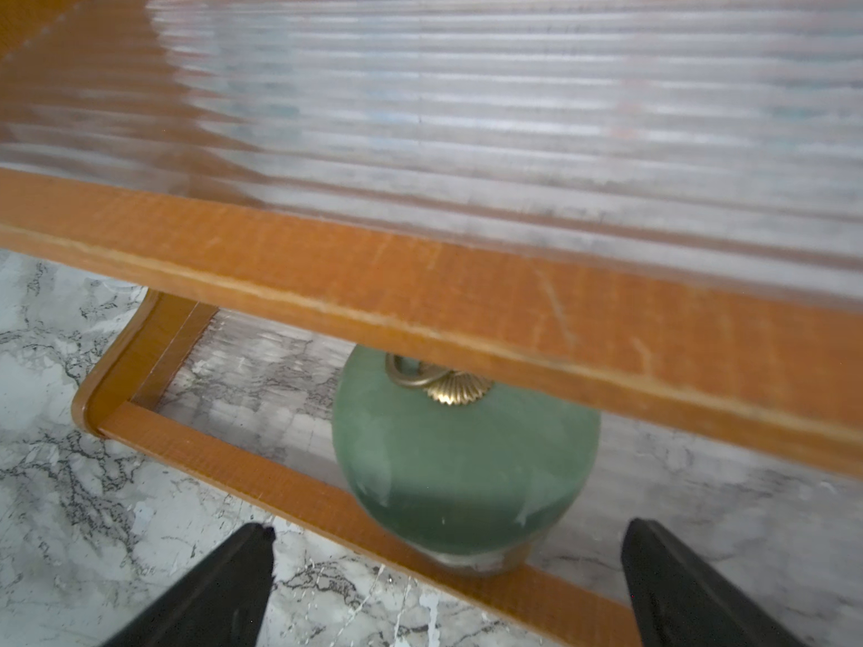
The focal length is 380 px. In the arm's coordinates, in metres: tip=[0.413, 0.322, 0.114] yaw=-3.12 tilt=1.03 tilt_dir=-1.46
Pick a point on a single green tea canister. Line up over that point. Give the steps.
Single green tea canister: pixel (463, 458)
Where the gripper would land: (459, 549)
Gap right in the picture ~ 0.003 m
Gap up in the picture ~ 0.018 m
Picture right, in the arm's axes = (cos(yaw), sin(yaw)) = (cos(-3.12), sin(-3.12)) = (-1.000, -0.022)
Picture up, in the arm's axes = (-sin(yaw), cos(yaw)) = (0.022, -1.000)
Move = gap right * picture right + gap up * picture up = 0.003 * (-1.000, -0.022) + 0.018 * (0.022, -1.000) = (-0.003, -0.018) m
Goal = tip + move = (0.413, 0.322) + (-0.003, -0.018) = (0.410, 0.304) m
Length of the move = sqrt((-0.003)**2 + (-0.018)**2) = 0.018 m
Lined up to begin with (within 0.02 m)? 0.018 < 0.02, so yes
